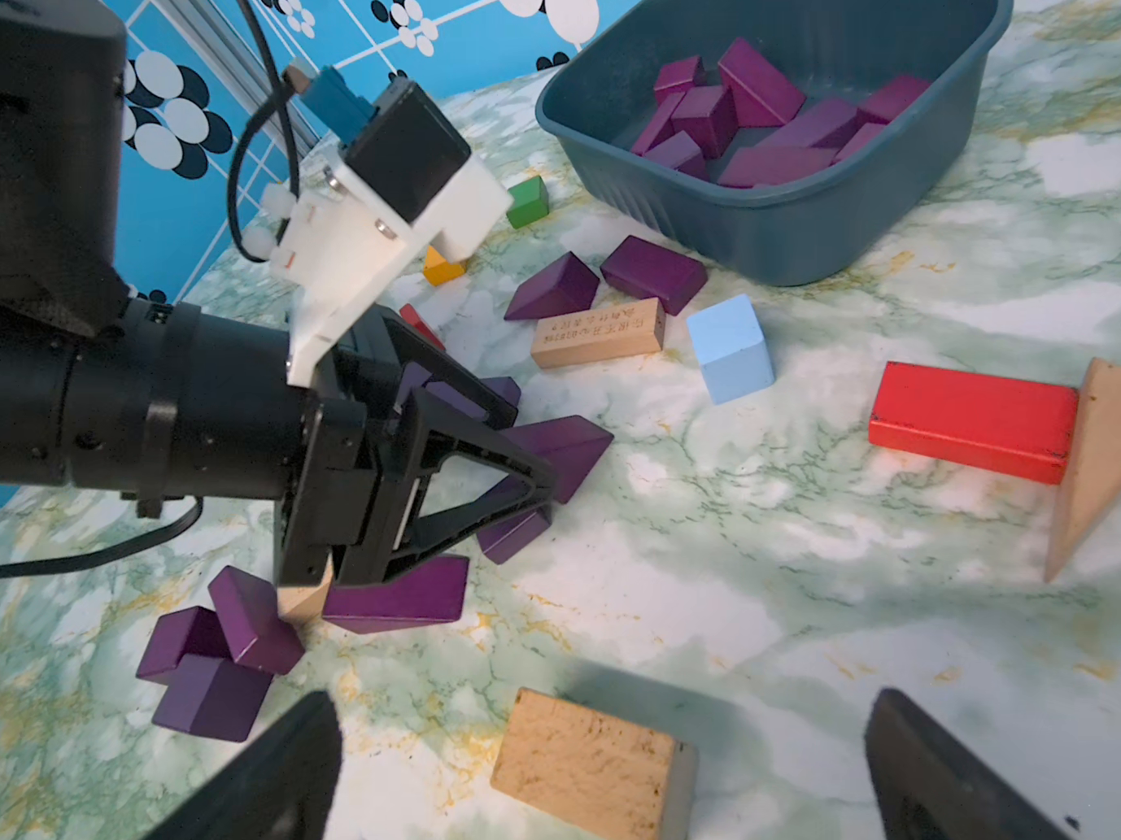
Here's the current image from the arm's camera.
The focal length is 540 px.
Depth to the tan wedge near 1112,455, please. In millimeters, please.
Depth: 160 millimeters.
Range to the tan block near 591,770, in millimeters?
I'd estimate 167 millimeters.
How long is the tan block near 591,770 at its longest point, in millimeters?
I'd guess 63 millimeters.
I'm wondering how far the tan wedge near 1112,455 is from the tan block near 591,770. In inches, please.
About 7.0 inches.
